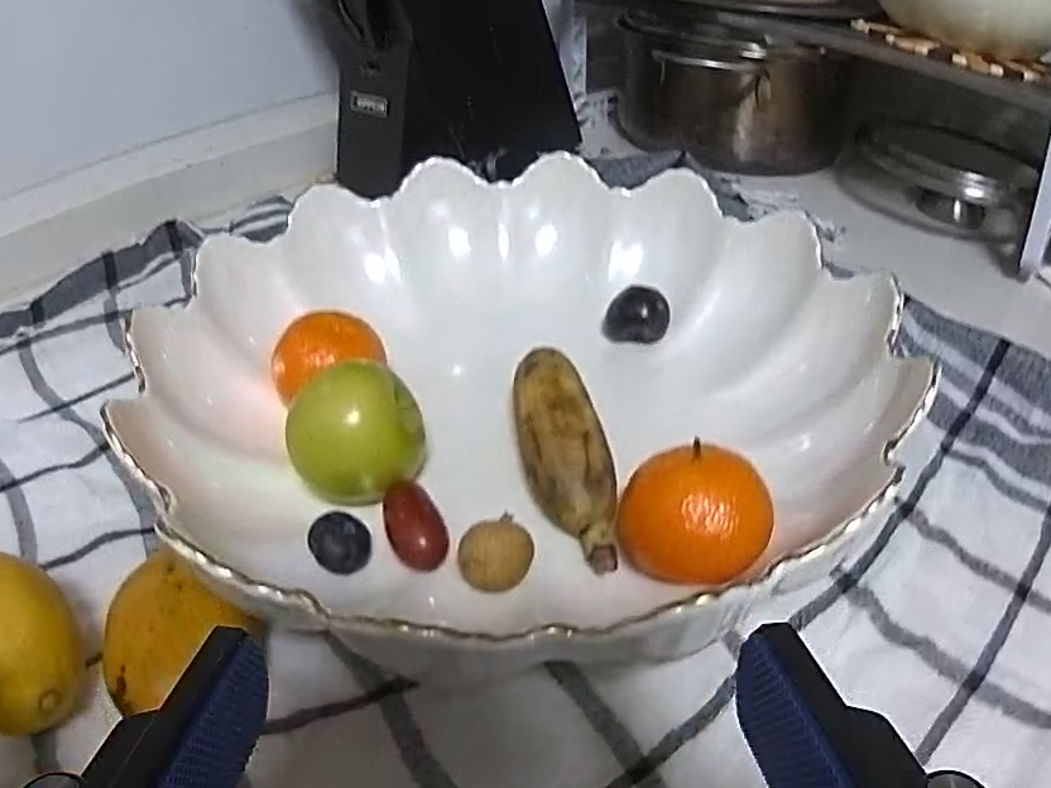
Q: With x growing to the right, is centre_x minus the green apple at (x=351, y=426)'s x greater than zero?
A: yes
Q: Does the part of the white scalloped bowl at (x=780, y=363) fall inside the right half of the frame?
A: yes
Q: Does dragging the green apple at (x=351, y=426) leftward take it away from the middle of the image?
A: yes
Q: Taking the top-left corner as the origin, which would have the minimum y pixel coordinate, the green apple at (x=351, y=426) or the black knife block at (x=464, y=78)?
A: the black knife block
